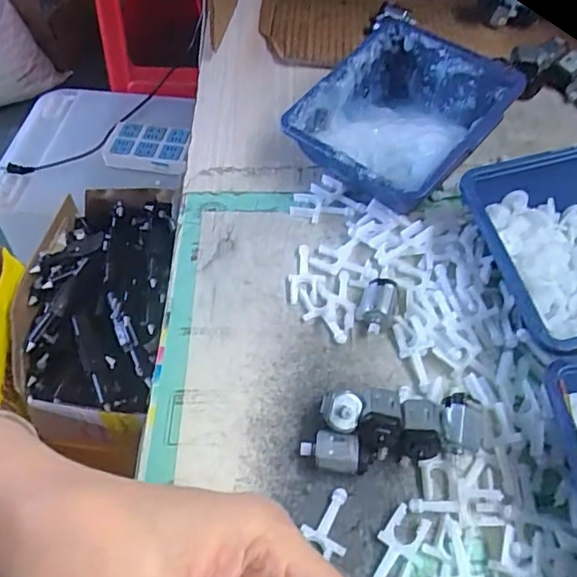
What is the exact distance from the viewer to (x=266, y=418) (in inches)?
11.44

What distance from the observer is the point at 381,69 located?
41.1 cm

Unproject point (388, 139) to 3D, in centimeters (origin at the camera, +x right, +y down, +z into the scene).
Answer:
(6.8, -10.1, 38.1)

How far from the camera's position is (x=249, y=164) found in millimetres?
400

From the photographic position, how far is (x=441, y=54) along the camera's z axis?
1.262 ft

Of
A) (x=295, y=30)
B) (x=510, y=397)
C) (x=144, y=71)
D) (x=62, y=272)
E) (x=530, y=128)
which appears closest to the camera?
(x=510, y=397)

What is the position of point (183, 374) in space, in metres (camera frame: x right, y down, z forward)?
(-0.057, 0.047, 0.306)

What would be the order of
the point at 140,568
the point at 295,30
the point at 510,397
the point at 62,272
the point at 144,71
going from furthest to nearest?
1. the point at 144,71
2. the point at 62,272
3. the point at 295,30
4. the point at 510,397
5. the point at 140,568

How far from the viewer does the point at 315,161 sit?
1.289ft

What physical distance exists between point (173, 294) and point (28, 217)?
67.1cm

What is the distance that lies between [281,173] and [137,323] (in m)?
0.315

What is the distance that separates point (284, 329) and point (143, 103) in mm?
897

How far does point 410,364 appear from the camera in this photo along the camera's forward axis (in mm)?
308

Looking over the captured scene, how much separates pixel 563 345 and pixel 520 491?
7.1 centimetres

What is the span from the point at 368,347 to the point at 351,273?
48 mm

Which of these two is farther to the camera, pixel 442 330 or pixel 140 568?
pixel 442 330

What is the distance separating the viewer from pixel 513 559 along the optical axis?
0.245 meters

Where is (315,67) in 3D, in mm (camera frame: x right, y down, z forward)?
(22, -184, 469)

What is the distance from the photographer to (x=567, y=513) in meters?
0.256

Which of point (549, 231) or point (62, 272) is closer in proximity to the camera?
point (549, 231)

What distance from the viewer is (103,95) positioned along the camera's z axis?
1102mm

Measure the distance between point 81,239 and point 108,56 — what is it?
0.971 meters

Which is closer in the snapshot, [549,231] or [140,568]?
[140,568]
